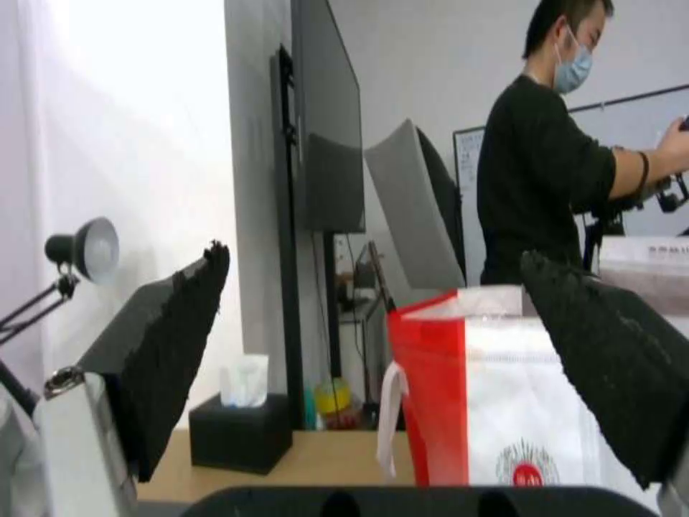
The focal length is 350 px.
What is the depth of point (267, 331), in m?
1.06
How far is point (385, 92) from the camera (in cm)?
300.7
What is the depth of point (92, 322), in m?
1.04
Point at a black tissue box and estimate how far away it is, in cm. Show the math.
Position in the image: (233, 439)
Edge pixels: (189, 434), (291, 434)
Span in the image = 291 - 189 = 102 px
Actual span: about 22.6 cm
Distance = focal length * actual span / span in the image = 350 * 22.6 / 102 = 77.5 cm
